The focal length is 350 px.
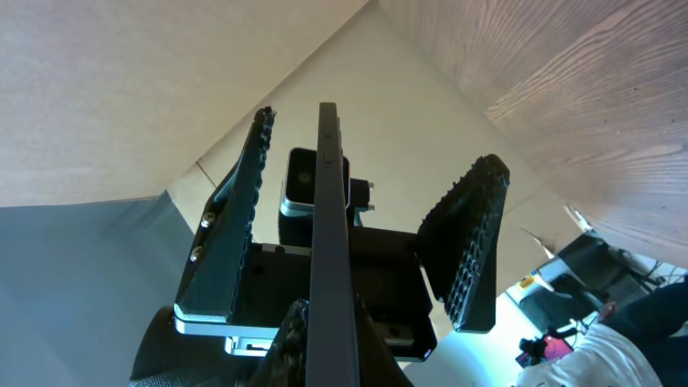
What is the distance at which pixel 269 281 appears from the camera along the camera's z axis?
18.1cm

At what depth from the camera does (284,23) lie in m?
0.746

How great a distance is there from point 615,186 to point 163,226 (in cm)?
418.7

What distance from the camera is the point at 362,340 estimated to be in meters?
0.069

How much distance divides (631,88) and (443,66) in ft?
1.890

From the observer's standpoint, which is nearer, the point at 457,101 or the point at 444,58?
the point at 444,58

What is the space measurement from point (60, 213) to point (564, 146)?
3.882m

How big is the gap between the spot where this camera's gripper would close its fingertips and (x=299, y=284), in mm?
94

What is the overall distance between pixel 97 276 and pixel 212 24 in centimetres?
333.8

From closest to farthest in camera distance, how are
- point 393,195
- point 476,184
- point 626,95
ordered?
point 476,184 → point 626,95 → point 393,195

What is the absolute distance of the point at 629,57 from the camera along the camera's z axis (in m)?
0.387

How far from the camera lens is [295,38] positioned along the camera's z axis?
0.837m

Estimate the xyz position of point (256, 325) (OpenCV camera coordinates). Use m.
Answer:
(-0.035, 0.055, 0.144)

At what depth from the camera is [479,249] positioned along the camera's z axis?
5.78 inches

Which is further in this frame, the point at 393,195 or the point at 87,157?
the point at 393,195

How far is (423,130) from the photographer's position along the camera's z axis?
1.073 meters

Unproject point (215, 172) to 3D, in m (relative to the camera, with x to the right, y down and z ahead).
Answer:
(-0.430, -0.067, 1.195)

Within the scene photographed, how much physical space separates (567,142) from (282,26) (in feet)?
2.115

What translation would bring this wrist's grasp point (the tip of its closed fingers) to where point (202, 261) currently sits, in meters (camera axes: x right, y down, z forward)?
(-0.052, -0.009, 0.035)

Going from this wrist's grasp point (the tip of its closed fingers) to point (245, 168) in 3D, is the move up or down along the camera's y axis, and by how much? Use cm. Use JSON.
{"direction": "up", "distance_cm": 4.4}

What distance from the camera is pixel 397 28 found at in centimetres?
100.4

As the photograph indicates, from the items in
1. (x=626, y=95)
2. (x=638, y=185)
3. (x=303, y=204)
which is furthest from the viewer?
(x=638, y=185)

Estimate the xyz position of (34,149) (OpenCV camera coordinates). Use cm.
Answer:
(-53.5, -7.4, 60.4)

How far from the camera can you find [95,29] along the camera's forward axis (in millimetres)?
465

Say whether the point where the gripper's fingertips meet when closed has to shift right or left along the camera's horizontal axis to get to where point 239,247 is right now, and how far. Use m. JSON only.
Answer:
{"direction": "left", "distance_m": 0.038}

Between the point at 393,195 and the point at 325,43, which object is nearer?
the point at 325,43

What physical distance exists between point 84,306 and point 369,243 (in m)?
3.549
